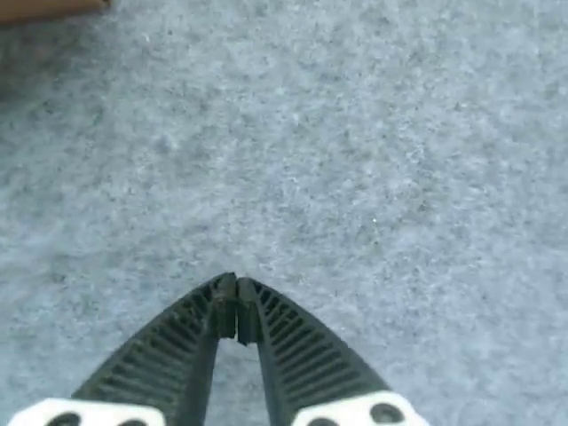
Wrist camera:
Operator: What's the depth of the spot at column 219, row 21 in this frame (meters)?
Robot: Around 0.153 m.
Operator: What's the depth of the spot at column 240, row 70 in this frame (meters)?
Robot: Around 0.150 m.
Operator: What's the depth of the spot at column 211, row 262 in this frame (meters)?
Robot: Around 0.140 m.
